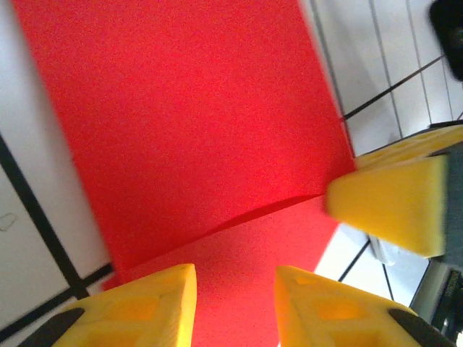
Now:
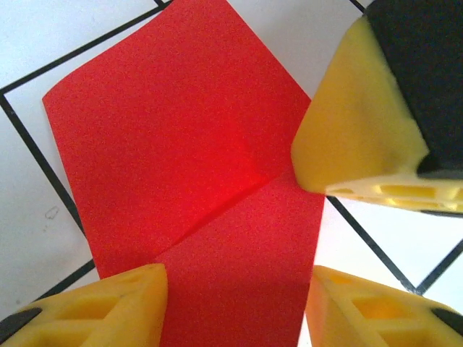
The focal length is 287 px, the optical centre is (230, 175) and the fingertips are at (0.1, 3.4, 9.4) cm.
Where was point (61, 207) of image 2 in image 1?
[22, 216]
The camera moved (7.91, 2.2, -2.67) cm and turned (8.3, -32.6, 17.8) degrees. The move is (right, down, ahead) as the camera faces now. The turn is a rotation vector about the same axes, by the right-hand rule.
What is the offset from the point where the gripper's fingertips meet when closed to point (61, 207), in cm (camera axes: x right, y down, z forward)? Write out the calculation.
In image 1: (22, 216)
Lens distortion: small
Corrected for the turn = (22, 216) rotated by (-8.3, 32.6, -17.8) degrees = (232, 279)
Shift in x = 232 - 61 = 171 px
Pixels from centre = 232 - 230 = 2 px
Depth = (focal length × move right - pixels from centre × move ahead) / shift = (287 × 7.91 - 2 × (-2.67)) / 171 = (2270.17 - (-5.34)) / 171 = 2275.51 / 171 = 13.3 cm
Right of the camera = (x - centre x) × depth / focal length = (61 - 230) × 13.3 / 287 = -7.8 cm
Down from the camera = (y - centre y) × depth / focal length = (207 - 175) × 13.3 / 287 = 1.5 cm
From the fingertips = (right, down, depth) - fingertips = (-7.8, 1.5, 13.3) - (0.1, 3.4, 9.4) = (-7.9, -1.9, 3.9) cm
Is that point where the fingertips would close? no
